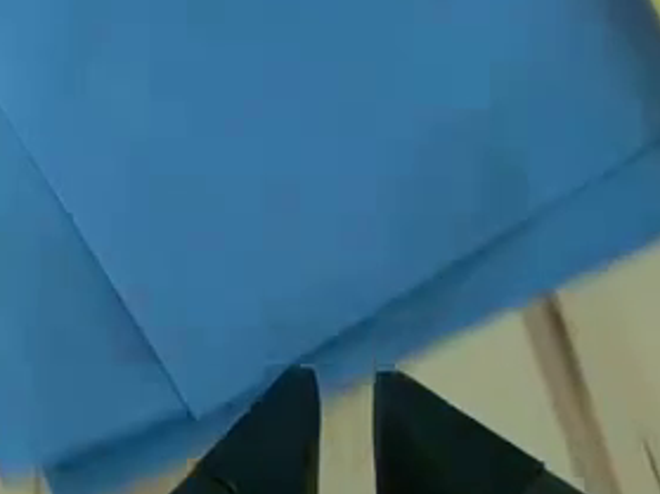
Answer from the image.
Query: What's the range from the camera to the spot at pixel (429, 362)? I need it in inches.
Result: 7.0 inches
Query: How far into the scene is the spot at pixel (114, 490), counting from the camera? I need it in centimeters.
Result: 15.5 centimeters
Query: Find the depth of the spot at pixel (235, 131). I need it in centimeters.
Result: 18.8 centimeters
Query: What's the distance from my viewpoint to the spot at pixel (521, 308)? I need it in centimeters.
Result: 18.9 centimeters
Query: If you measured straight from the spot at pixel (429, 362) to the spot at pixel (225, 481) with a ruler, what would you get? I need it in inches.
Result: 4.5 inches
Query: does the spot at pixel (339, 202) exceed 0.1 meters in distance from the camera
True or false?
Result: true
